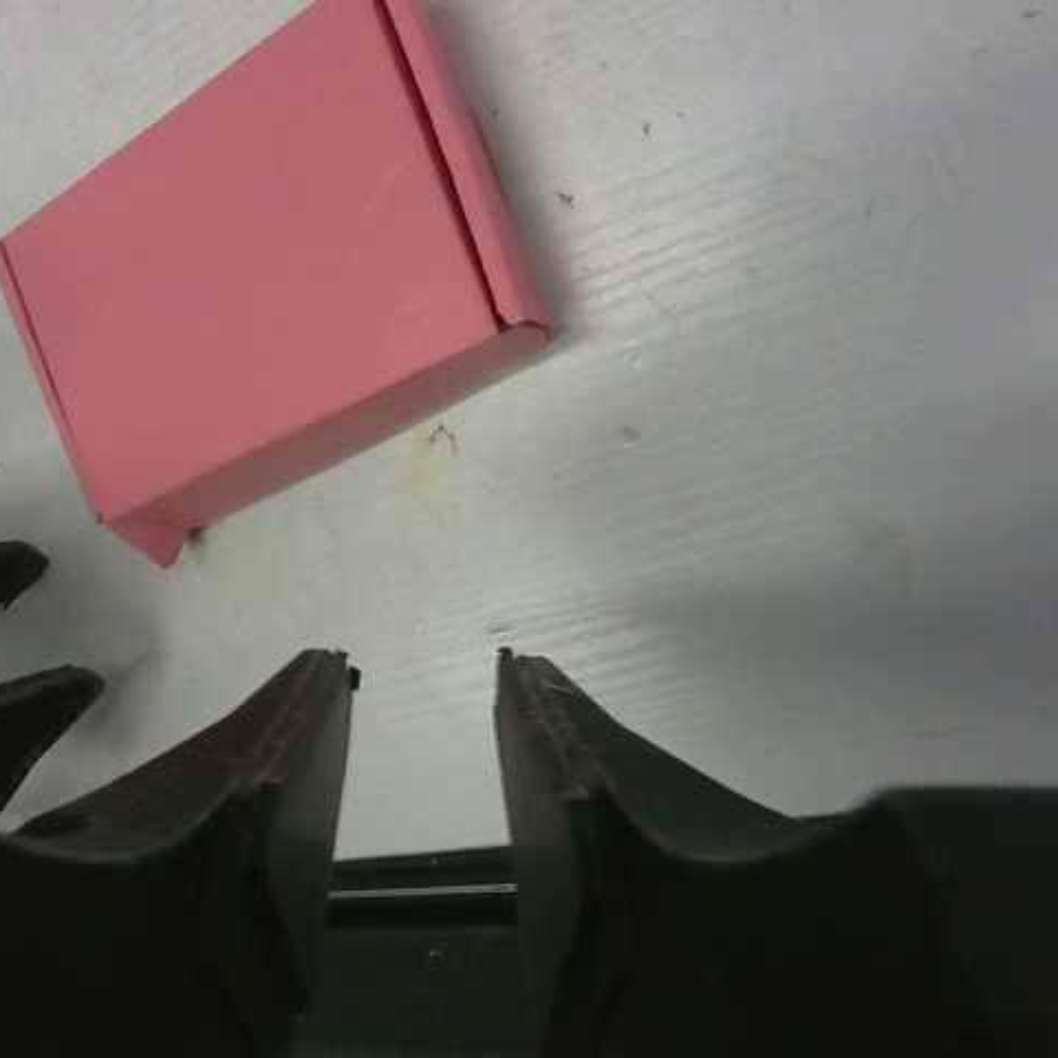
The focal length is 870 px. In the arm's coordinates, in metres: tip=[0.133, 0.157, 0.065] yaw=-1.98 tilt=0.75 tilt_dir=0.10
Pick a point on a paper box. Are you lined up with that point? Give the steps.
Paper box: pixel (289, 270)
Spot straight below the gripper: (522, 550)
Offset right in the picture ≈ -0.046 m
Offset up in the picture ≈ 0.063 m
Picture right, in the arm's axes = (cos(yaw), sin(yaw)) = (cos(-1.98), sin(-1.98)) = (-0.398, -0.917)
Picture up, in the arm's axes = (-sin(yaw), cos(yaw)) = (0.917, -0.398)
Move = offset right × picture right + offset up × picture up = -0.046 × (-0.398, -0.917) + 0.063 × (0.917, -0.398) = (0.076, 0.017) m
Goal = tip + move = (0.133, 0.157) + (0.076, 0.017) = (0.209, 0.174) m
Distance to move = √(0.076² + 0.017²) = 0.078 m
Lined up (within 0.02 m)? 0.078 ≥ 0.02, so no
